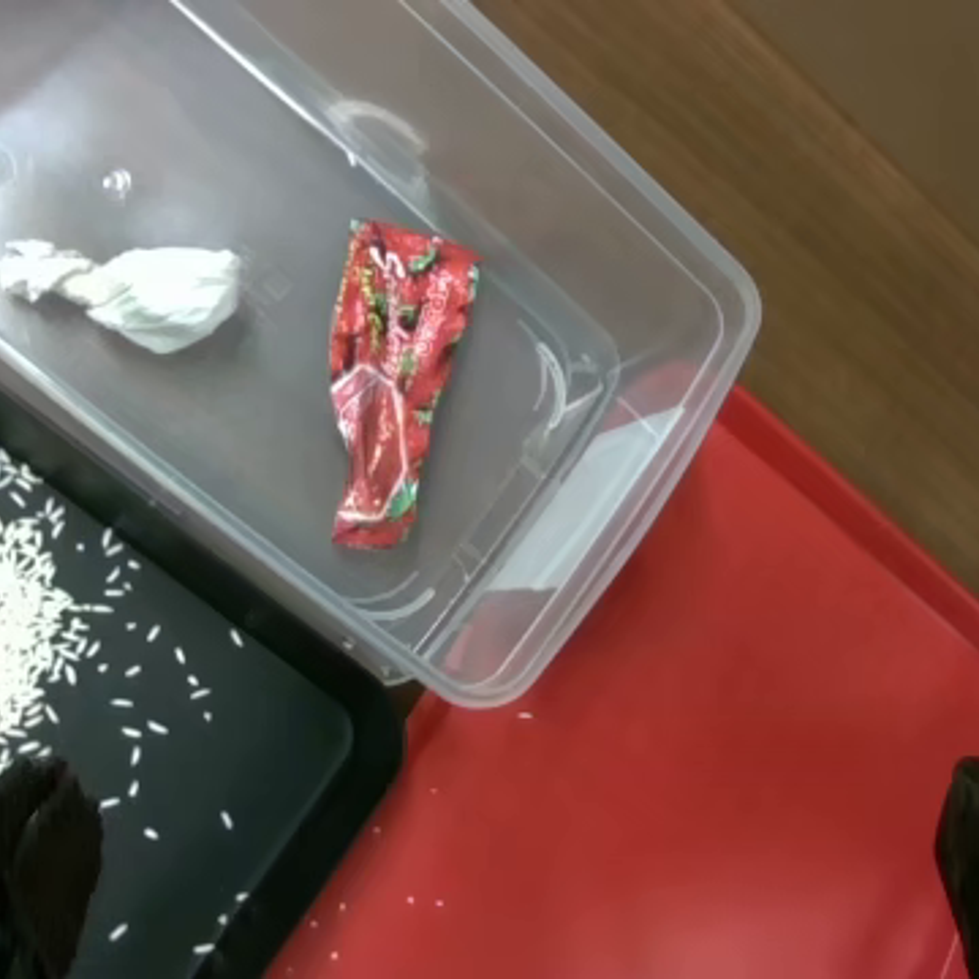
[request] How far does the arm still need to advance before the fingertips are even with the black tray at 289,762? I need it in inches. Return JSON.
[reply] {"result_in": 6.8}
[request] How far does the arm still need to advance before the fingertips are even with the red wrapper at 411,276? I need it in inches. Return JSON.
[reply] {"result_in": 11.6}
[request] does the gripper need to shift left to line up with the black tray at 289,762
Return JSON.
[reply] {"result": true}
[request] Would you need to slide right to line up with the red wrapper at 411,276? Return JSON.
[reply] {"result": false}
